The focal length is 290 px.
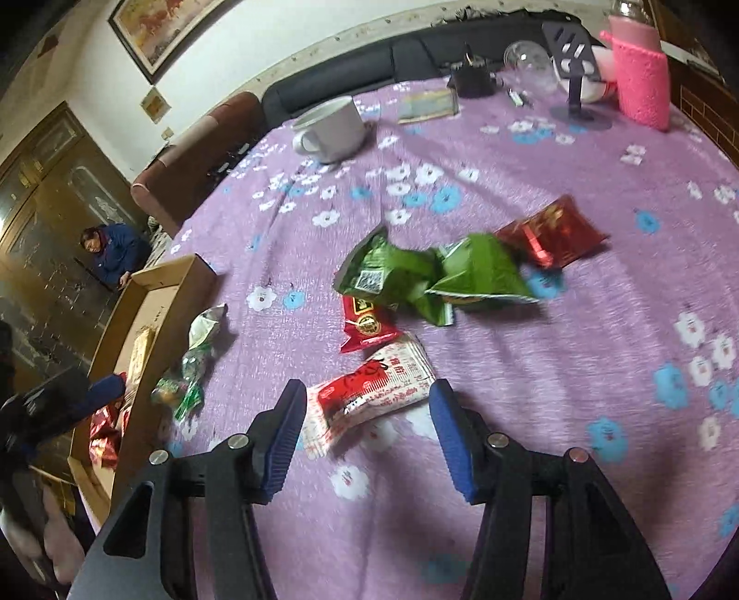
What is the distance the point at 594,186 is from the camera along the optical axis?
0.149 meters

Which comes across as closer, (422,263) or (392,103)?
(422,263)

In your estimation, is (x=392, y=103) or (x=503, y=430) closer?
(x=503, y=430)

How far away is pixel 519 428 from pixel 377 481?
6.9cm

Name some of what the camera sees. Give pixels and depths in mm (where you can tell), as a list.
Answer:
- small red packet (366,325): 145 mm
- glass (531,64)
- pink-sleeved bottle (642,78)
- phone stand (575,59)
- white mug (330,129): 271 mm
- dark red packet (554,234): 122 mm

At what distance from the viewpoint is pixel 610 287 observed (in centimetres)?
11.2

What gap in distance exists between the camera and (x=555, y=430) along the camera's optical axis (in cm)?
9.6

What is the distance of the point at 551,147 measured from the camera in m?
0.188

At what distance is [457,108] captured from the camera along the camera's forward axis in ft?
0.949

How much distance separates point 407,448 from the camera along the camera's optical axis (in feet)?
0.392

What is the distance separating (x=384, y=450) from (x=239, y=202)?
37.7 cm

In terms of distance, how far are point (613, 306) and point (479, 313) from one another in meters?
0.078

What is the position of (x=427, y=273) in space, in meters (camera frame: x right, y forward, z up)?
(0.028, 0.134, 0.018)

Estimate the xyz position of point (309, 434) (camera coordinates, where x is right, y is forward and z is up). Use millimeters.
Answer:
(-30, 130, -61)

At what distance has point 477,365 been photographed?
12.8cm

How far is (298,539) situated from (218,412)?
4.20 inches

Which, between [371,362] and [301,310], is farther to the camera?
[301,310]

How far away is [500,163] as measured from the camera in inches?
7.74
